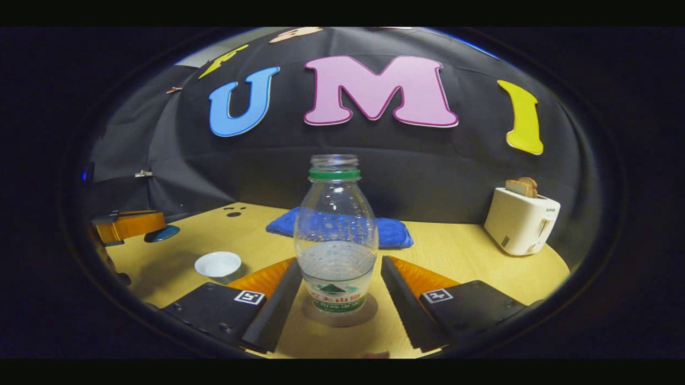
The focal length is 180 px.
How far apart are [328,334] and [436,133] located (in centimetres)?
44.0

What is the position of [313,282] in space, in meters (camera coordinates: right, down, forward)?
(-0.022, 0.078, 0.120)

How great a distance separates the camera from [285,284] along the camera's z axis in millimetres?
93

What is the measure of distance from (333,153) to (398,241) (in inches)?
10.40

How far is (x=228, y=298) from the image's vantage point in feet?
0.196

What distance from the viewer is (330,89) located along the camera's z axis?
1.155ft

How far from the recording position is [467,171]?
13.72 inches

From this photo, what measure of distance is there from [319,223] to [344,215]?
17 mm

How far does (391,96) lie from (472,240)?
40.1 cm

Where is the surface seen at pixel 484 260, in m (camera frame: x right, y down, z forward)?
(0.272, 0.133, 0.233)

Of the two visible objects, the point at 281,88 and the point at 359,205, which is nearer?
the point at 359,205

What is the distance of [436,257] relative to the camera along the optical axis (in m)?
0.268

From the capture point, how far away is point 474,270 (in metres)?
0.211

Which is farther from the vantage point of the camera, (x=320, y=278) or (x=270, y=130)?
(x=270, y=130)

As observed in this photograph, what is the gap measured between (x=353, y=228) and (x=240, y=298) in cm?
8.4

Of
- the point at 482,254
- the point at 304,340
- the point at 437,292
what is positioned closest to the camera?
the point at 437,292

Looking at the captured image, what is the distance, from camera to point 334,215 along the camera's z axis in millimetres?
113

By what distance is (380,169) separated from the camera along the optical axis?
40.5 centimetres

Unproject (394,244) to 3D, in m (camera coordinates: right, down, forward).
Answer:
(0.098, 0.107, 0.308)

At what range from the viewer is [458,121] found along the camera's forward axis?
1.021 ft

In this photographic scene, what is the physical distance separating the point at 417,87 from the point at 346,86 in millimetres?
157

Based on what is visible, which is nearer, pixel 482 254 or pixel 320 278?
pixel 320 278

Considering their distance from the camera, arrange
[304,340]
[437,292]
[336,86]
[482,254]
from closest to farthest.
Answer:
[437,292], [304,340], [482,254], [336,86]
